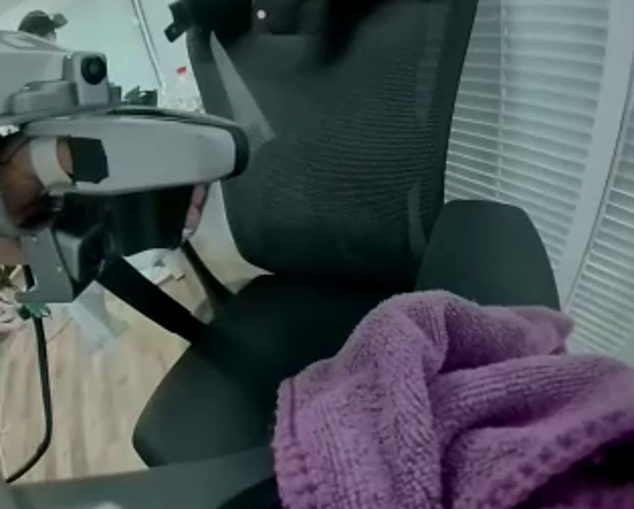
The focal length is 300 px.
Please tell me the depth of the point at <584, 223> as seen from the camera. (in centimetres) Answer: ~33.0 centimetres
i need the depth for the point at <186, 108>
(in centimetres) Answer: ~97.6 centimetres
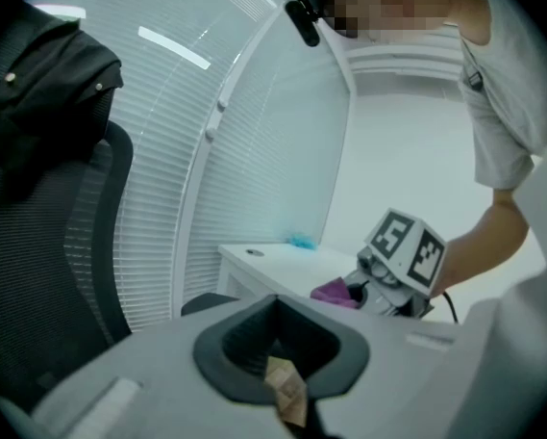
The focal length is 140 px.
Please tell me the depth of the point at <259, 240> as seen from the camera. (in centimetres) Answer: ~67.7 centimetres
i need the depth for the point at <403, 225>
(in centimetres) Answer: ~13.2 centimetres
